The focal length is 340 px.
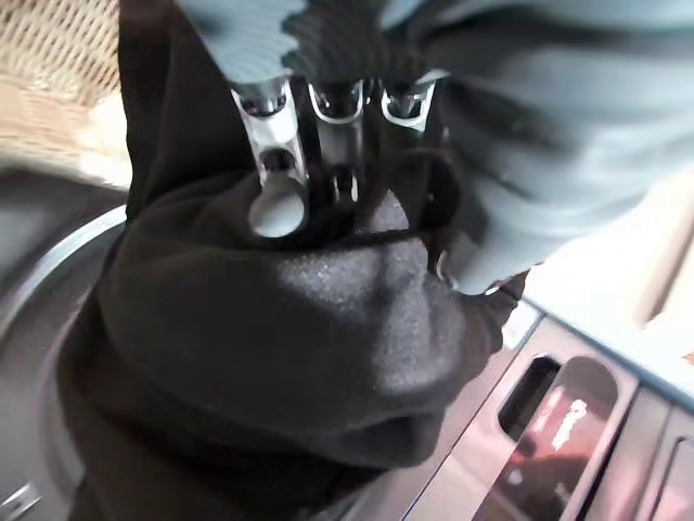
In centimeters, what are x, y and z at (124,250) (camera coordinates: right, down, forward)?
(-7.7, -1.0, 11.5)

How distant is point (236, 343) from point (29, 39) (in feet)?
1.20

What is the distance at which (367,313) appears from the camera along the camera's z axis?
0.348ft

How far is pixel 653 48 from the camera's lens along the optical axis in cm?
3.8

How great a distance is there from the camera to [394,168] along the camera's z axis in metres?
0.11

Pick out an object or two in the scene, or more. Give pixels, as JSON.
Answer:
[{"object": "black cloth", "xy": [272, 358]}]

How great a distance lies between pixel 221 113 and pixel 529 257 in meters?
0.13

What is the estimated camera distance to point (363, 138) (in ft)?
0.37

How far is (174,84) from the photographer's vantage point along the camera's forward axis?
134mm

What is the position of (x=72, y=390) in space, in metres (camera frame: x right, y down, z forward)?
(-0.101, 0.040, 0.122)

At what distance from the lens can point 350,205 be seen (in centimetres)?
11.4

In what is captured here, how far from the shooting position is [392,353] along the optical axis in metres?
0.11

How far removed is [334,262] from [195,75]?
0.325ft

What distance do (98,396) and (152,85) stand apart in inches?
5.44

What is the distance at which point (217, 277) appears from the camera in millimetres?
104
